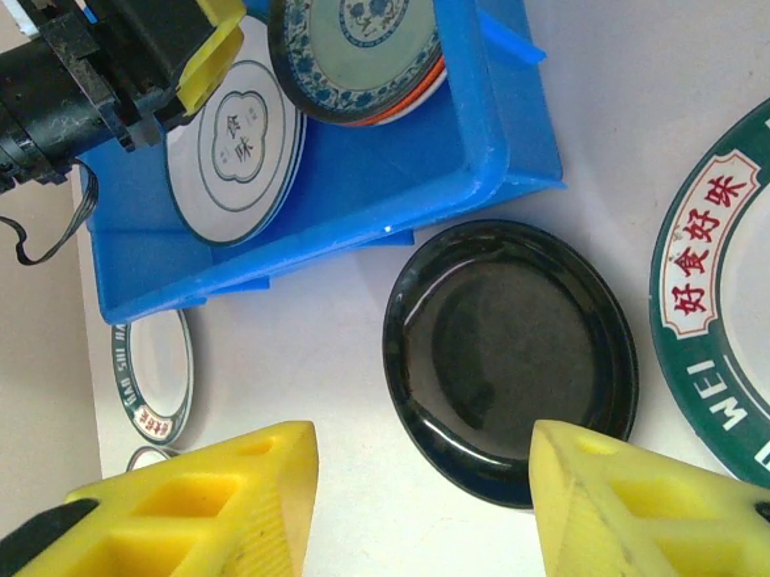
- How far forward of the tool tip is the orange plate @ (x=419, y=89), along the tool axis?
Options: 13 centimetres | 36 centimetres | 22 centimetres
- 22 centimetres
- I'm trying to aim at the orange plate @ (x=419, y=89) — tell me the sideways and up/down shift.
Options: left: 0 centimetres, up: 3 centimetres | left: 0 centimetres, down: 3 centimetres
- left: 0 centimetres, up: 3 centimetres
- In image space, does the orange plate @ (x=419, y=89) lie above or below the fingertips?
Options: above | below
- above
